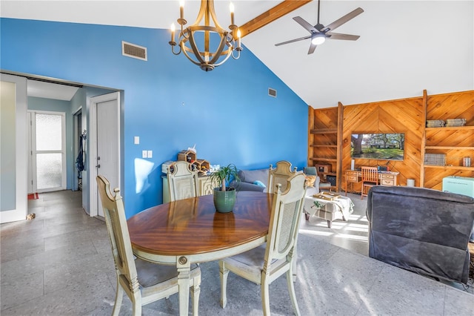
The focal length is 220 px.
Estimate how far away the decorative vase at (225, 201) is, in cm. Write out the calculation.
Endpoints: (228, 187), (227, 212)
True span ≈ 21.5 cm
Span in pixels = √((228 - 227)² + (212 - 187)²) = 25 px
Distance from the camera = focal length · true span / span in pixels = 220 · 21.5 / 25 = 189.2 cm
